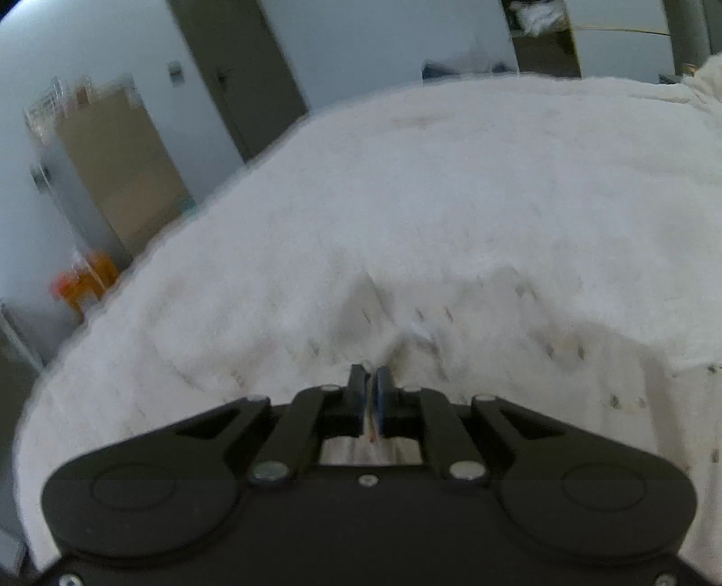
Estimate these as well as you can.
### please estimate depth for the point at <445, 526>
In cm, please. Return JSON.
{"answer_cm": 4.8}

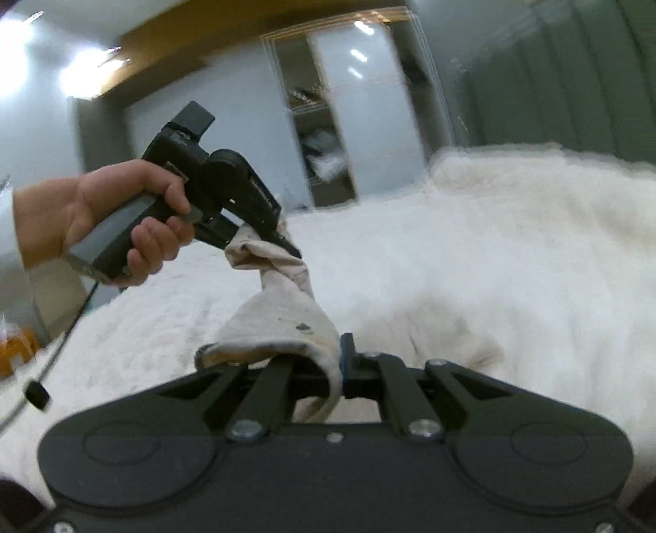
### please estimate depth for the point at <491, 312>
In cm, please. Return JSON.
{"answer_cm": 34.1}

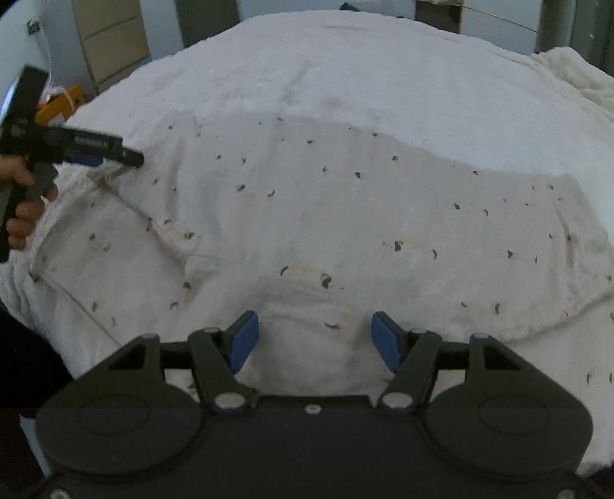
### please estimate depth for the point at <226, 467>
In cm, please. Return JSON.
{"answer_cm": 4.5}

